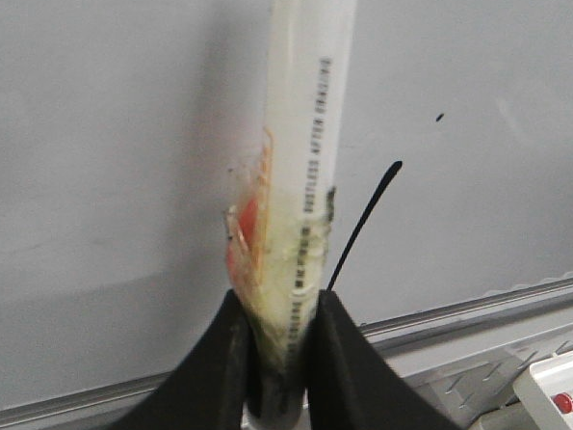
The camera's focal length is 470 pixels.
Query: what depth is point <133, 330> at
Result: approx. 15.6 cm
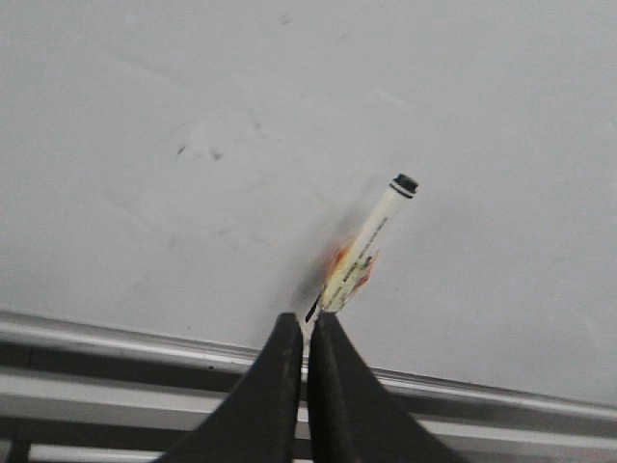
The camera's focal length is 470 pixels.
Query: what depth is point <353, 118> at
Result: approx. 26.4 cm
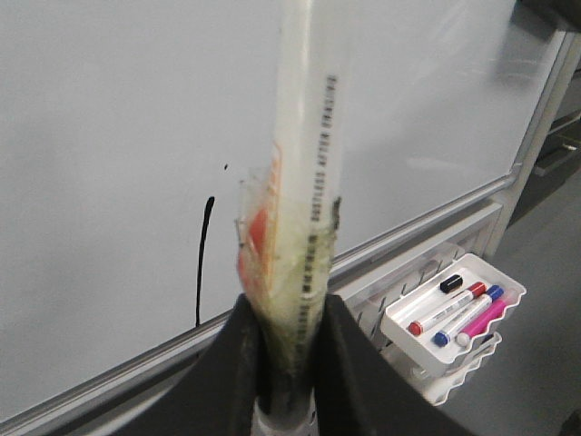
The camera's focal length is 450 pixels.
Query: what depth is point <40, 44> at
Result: approx. 15.2 cm
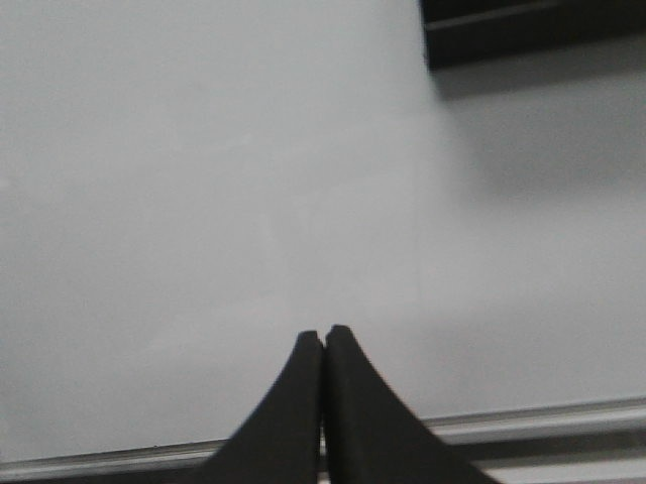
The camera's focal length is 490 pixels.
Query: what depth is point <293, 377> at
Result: approx. 9.0 cm
